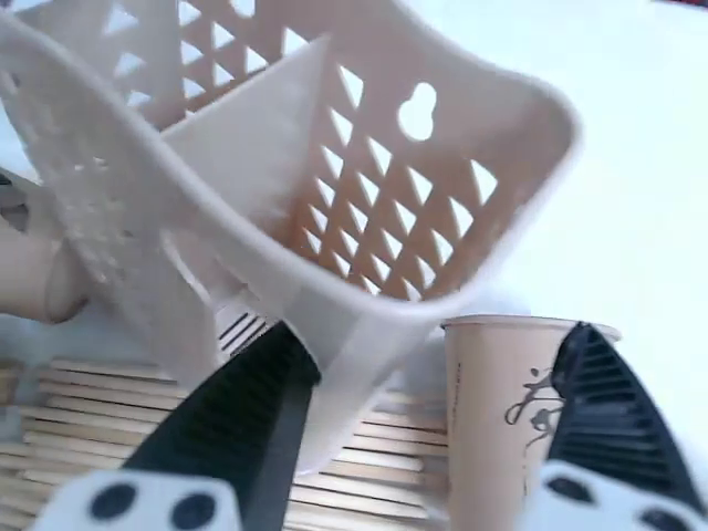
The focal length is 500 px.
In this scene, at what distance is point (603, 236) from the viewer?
27.2cm

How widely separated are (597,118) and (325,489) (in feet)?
0.824

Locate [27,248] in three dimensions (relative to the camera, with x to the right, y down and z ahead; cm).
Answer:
(-11.7, -0.3, 18.5)

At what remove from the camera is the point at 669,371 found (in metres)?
0.250

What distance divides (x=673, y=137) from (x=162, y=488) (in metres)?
0.323

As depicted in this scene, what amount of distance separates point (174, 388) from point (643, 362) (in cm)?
23.1

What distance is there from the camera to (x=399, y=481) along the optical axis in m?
0.227

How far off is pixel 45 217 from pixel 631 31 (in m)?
0.339

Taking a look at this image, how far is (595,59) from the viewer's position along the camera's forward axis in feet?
1.007

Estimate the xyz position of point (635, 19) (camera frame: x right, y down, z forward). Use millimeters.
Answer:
(181, -150, 317)

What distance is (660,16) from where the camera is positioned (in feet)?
1.044

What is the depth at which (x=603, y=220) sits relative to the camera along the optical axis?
0.901 ft

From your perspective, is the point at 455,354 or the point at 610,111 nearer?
the point at 455,354

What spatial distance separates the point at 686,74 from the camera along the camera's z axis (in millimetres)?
305

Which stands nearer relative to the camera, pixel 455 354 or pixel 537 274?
pixel 455 354

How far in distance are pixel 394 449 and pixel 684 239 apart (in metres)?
0.192

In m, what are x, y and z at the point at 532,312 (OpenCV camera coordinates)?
(0.095, 0.028, 0.258)

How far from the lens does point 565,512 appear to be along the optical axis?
0.072 metres

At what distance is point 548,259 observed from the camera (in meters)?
0.267

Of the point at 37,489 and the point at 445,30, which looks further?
the point at 445,30

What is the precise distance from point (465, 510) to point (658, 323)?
150 mm
